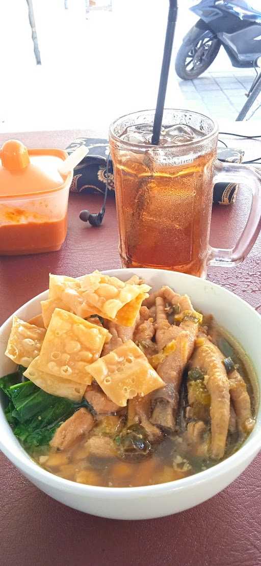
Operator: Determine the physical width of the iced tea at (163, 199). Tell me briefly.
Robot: Just about 8.0 cm.
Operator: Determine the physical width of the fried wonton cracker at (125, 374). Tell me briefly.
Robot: Just about 4.5 cm.
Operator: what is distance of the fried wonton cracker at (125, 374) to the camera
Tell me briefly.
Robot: It's 43.6 cm away.
